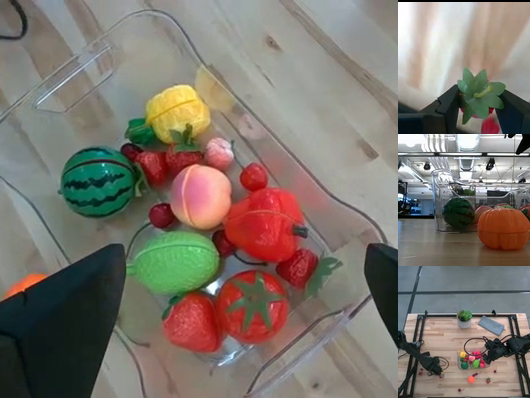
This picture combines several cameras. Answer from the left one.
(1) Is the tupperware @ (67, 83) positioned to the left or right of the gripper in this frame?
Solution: left
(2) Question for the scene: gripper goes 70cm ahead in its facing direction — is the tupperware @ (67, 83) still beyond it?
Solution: nope
